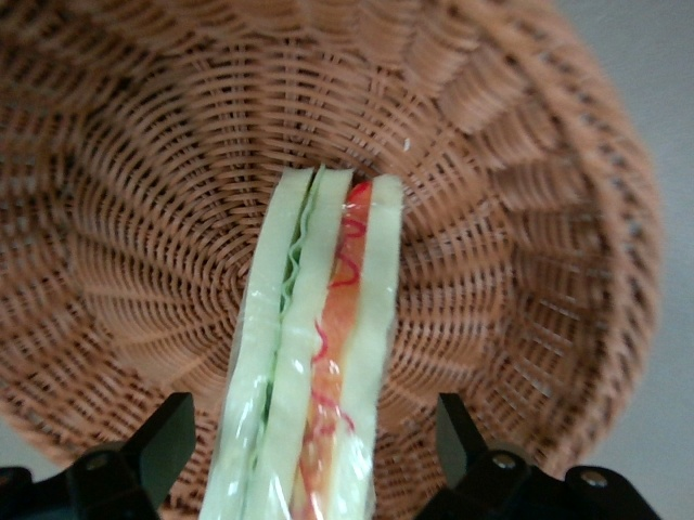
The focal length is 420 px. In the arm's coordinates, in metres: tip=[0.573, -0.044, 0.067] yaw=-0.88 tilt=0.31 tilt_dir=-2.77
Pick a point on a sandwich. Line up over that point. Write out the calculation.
Sandwich: at (321, 358)
Where the gripper would land: (318, 400)
Offset right in the picture ≈ 0.005 m
Offset up in the picture ≈ 0.035 m
Picture right, in the arm's axes = (cos(yaw), sin(yaw)) = (cos(-0.88), sin(-0.88)) = (0.637, -0.771)
Picture up, in the arm's axes = (-sin(yaw), cos(yaw)) = (0.771, 0.637)
Move = offset right * picture right + offset up * picture up = 0.005 * (0.637, -0.771) + 0.035 * (0.771, 0.637) = (0.030, 0.018) m
New position = tip + move = (0.573, -0.044) + (0.030, 0.018) = (0.603, -0.026) m
Length of the move = sqrt(0.030^2 + 0.018^2) = 0.035 m
Already lined up (within 0.02 m)? 0.035 >= 0.02, so no
